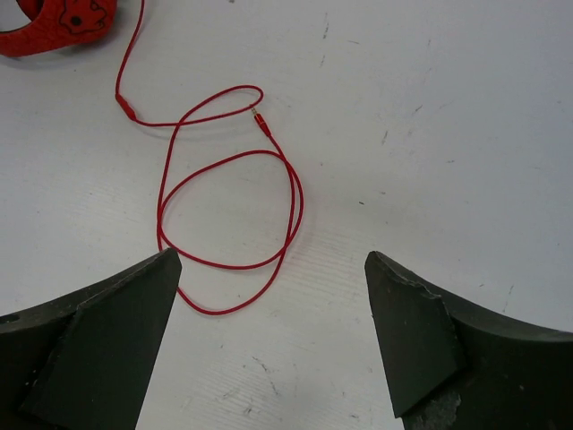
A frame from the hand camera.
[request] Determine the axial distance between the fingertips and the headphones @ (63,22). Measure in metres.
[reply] 0.274
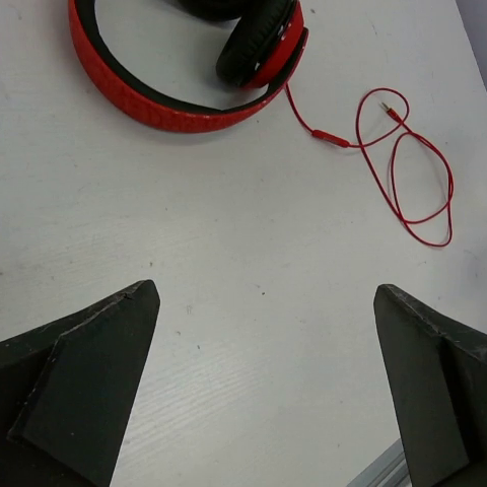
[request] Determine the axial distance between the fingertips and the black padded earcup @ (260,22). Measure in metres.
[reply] 0.247
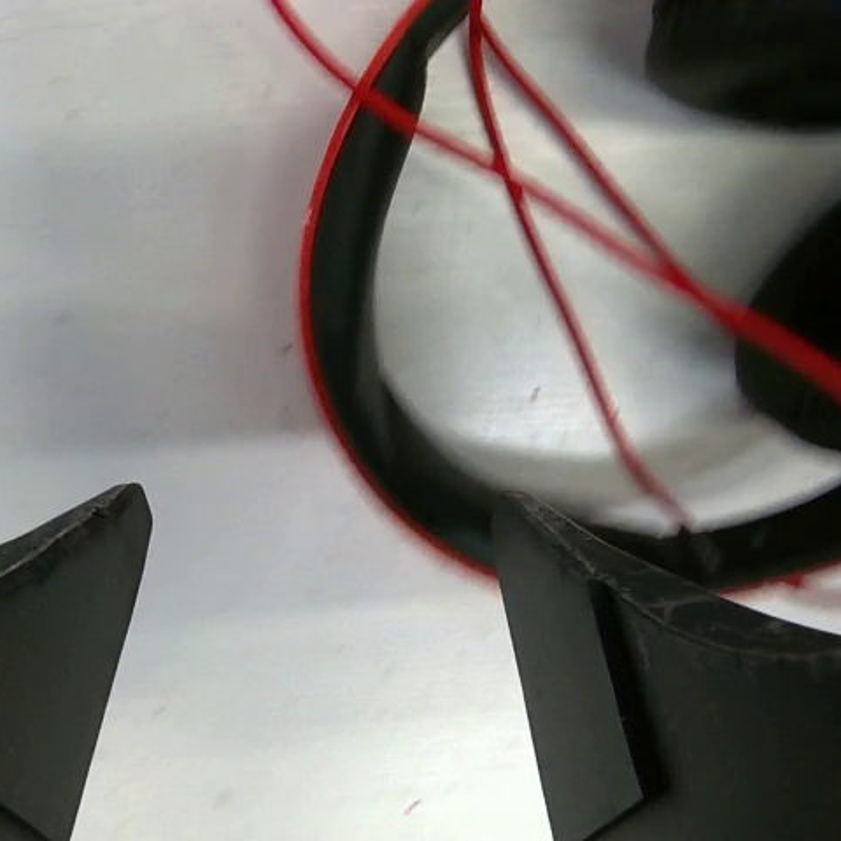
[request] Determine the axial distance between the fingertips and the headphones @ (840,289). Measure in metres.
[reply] 0.059
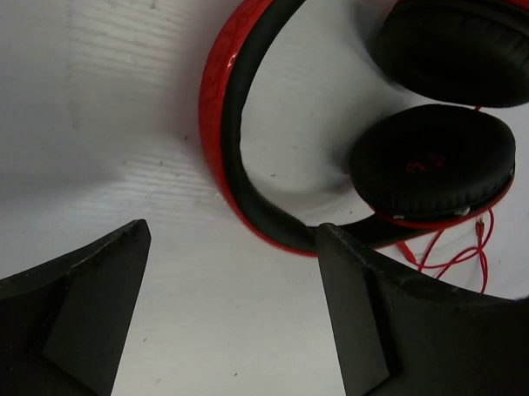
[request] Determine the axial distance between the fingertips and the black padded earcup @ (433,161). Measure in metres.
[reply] 0.063
